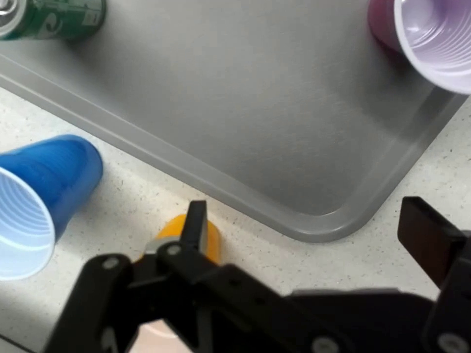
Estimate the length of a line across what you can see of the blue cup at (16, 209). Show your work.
Physical span: about 8.6 cm
Edge pixels: (3, 153), (32, 274)
Span in pixels = sqrt((32 - 3)^2 + (274 - 153)^2) = 124 px
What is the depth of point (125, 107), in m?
0.318
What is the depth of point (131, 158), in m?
0.339
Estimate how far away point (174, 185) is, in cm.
34.5
